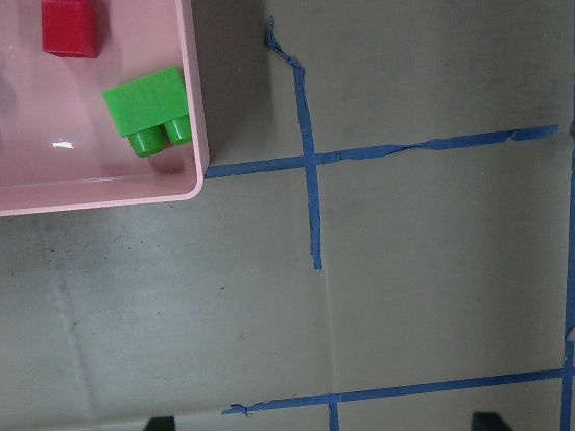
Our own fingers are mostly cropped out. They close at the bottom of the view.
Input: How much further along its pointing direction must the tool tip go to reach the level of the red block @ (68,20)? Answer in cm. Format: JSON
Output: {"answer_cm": 23.4}
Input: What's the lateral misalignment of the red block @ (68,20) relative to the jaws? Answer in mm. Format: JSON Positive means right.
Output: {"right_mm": -181}
